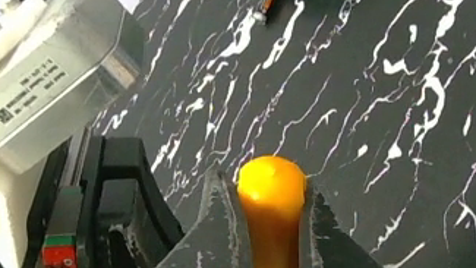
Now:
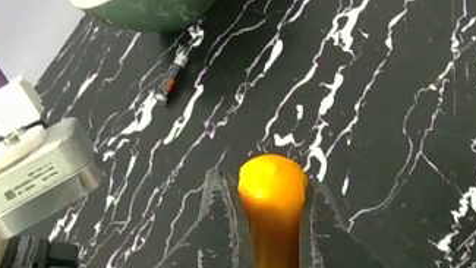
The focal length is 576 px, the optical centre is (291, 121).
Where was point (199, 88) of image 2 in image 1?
[300, 5]
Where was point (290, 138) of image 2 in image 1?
[402, 65]
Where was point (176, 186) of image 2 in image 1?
[276, 116]
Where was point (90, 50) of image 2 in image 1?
out of view
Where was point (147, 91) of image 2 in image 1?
[245, 9]
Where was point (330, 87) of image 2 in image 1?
[450, 3]
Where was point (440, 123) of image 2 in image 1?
out of view
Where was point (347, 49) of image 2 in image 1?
out of view
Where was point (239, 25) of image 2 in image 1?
out of view
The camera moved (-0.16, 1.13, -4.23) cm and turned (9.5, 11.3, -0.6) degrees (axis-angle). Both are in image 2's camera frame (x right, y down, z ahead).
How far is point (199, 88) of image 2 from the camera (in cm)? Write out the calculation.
In image 1: (300, 5)
Lens distortion: small
With the camera's turn undone = (300, 5) rotated by (-9.5, -11.3, 0.6) degrees = (187, 101)
Shift in y = 101 - 88 = 13 px
Pixels from centre = 101 - 121 = -20 px
Depth = (focal length * move down - pixels from centre * move ahead) / shift = (576 * 1.13 - (-20) * (-4.23)) / 13 = (650.88 - 84.6) / 13 = 566.28 / 13 = 43.6 cm
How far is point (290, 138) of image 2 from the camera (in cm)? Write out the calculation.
In image 1: (402, 65)
Lens distortion: small
With the camera's turn undone = (402, 65) rotated by (-9.5, -11.3, 0.6) degrees = (287, 162)
Shift in y = 162 - 138 = 24 px
Pixels from centre = 162 - 121 = 41 px
Depth = (focal length * move down - pixels from centre * move ahead) / shift = (576 * 1.13 - 41 * (-4.23)) / 24 = (650.88 - (-173.43)) / 24 = 824.31 / 24 = 34.3 cm
